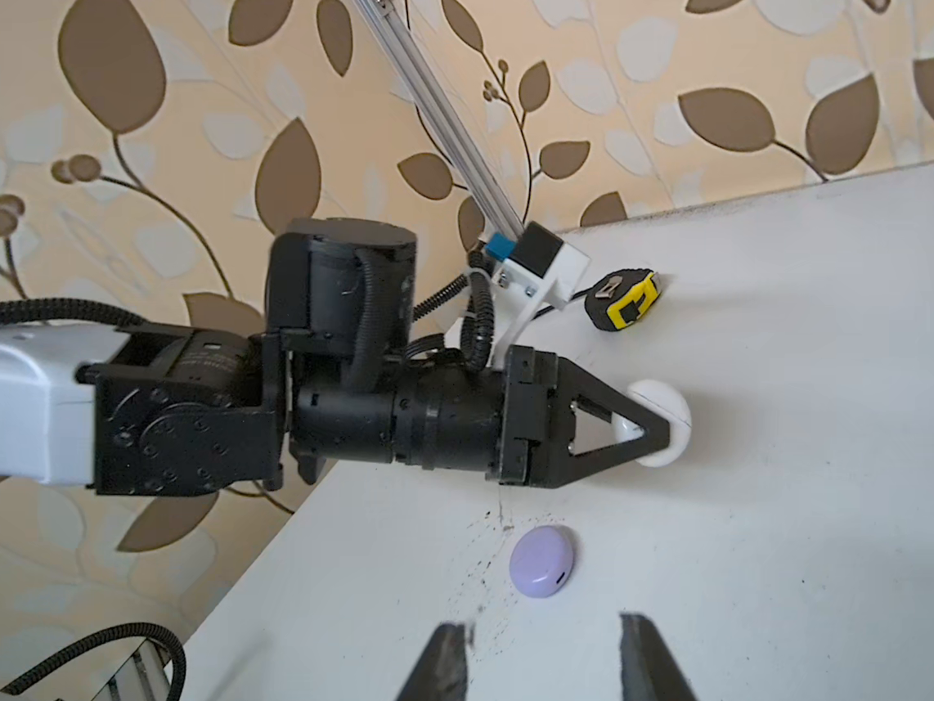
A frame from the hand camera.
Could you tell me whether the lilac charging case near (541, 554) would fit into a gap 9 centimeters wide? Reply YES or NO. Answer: YES
